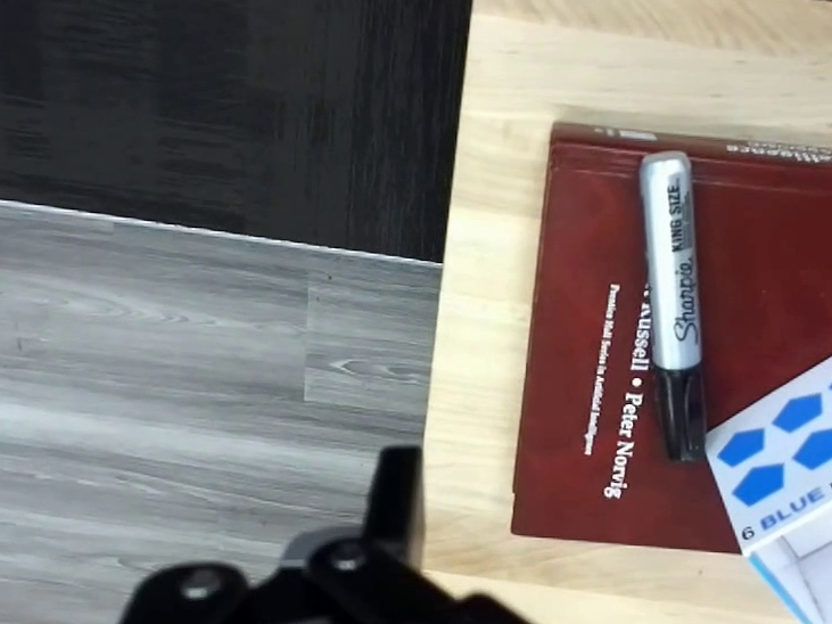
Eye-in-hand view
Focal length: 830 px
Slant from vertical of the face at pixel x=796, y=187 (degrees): 86 degrees
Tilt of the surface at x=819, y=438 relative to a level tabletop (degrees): 89 degrees
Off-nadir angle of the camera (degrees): 21 degrees
